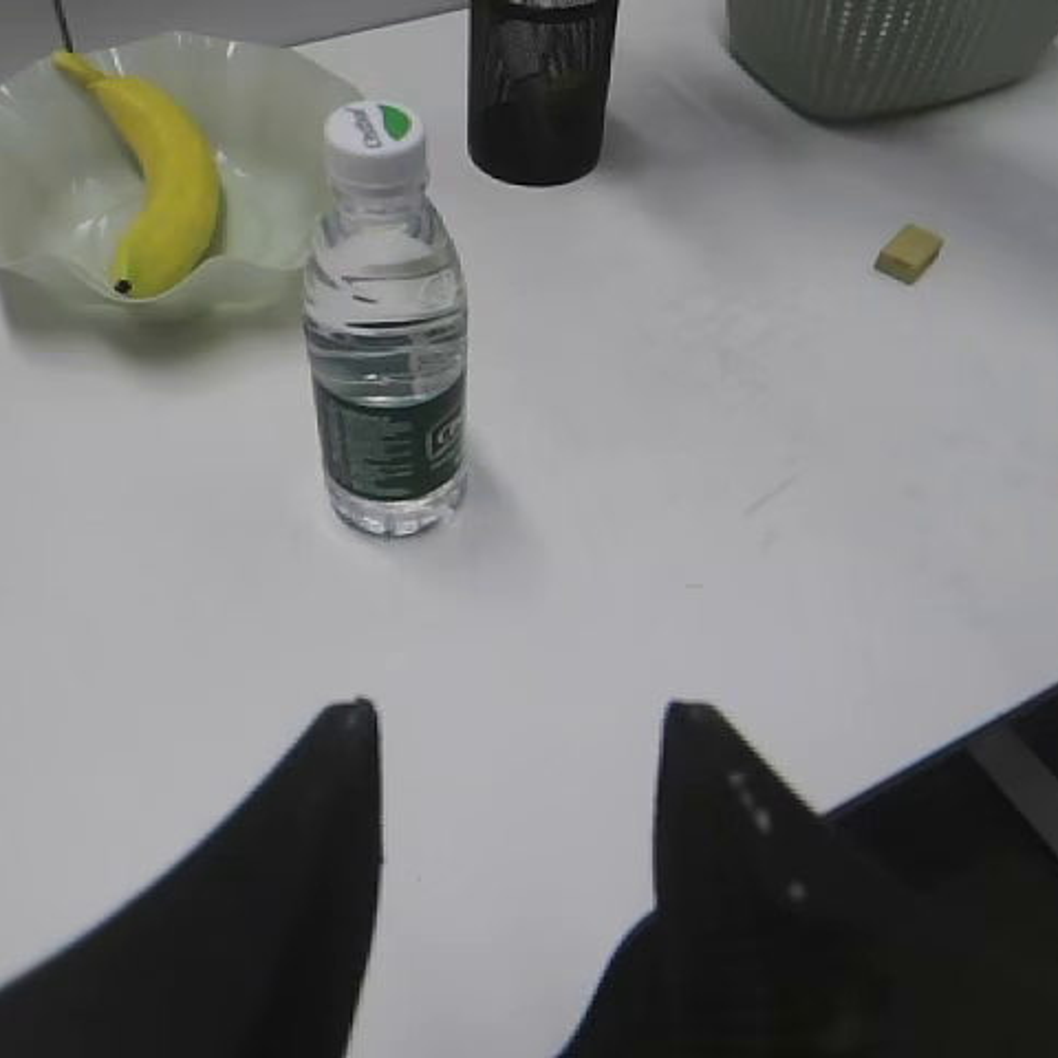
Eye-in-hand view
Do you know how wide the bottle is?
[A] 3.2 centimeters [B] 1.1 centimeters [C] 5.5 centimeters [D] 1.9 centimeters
C
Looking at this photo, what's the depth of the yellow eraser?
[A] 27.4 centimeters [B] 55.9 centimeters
B
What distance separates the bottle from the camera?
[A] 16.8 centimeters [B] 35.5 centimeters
B
